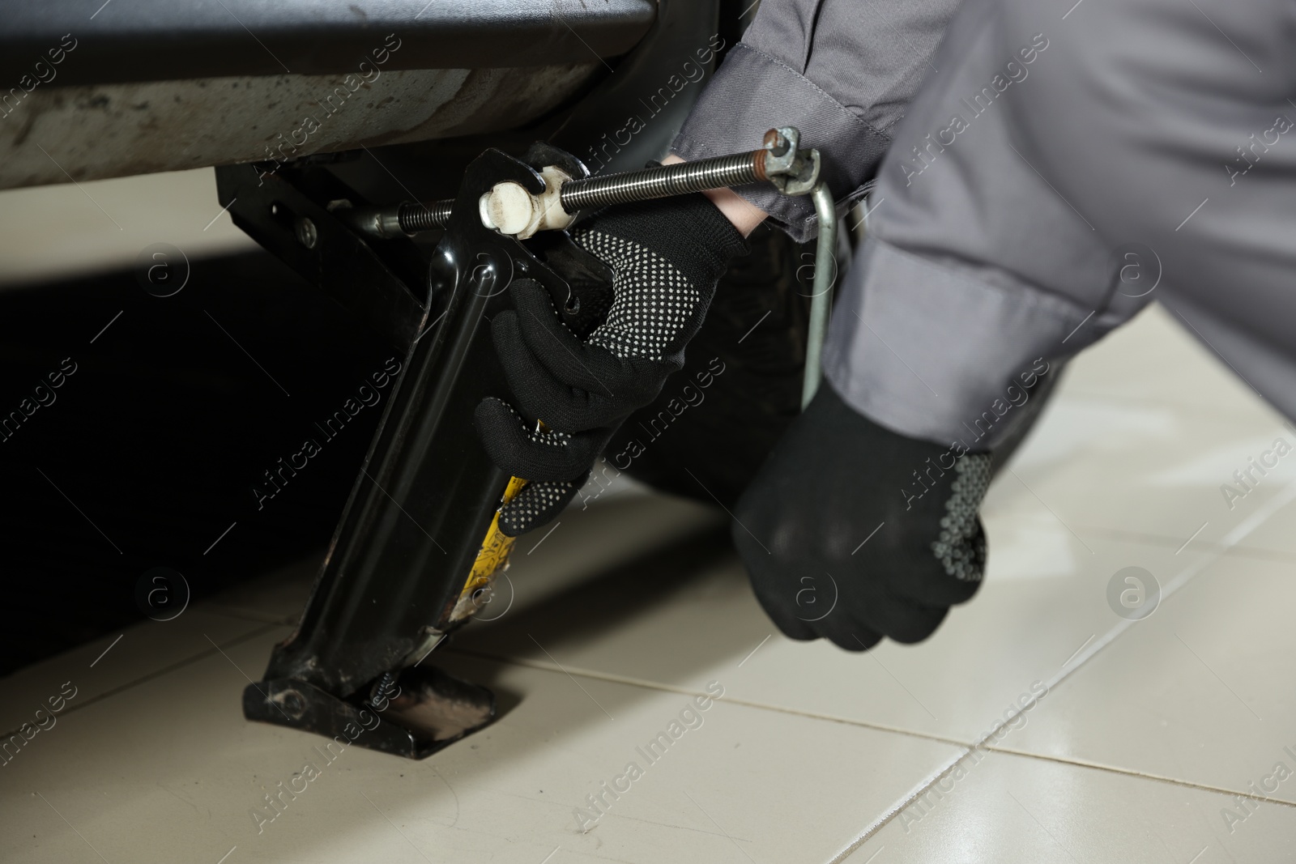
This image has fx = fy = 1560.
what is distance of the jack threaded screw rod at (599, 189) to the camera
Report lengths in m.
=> Depth: 0.789 m.
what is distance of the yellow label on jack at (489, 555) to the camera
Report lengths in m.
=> Depth: 0.871 m.
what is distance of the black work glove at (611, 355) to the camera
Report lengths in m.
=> Depth: 0.810 m.
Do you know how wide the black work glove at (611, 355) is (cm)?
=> Best guess: 9.6 cm.
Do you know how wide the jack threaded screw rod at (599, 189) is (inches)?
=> roughly 0.5 in
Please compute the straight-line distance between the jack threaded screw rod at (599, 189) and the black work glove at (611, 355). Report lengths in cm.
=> Close to 8.6 cm.
